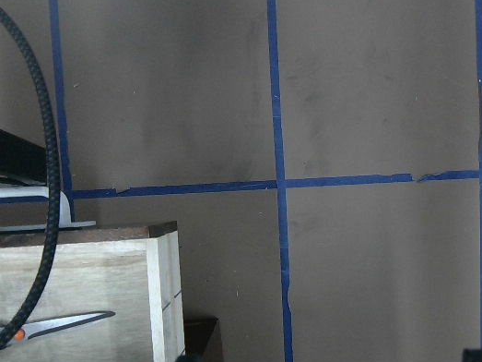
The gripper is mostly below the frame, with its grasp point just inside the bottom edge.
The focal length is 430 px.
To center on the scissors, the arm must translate left.
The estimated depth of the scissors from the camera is 37.4 cm.
